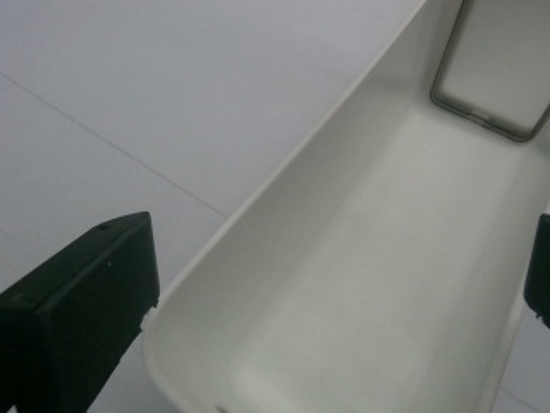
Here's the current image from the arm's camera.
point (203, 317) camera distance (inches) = 6
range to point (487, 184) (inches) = 9
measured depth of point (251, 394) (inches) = 7
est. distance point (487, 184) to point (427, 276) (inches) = 3
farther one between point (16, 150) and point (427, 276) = point (16, 150)
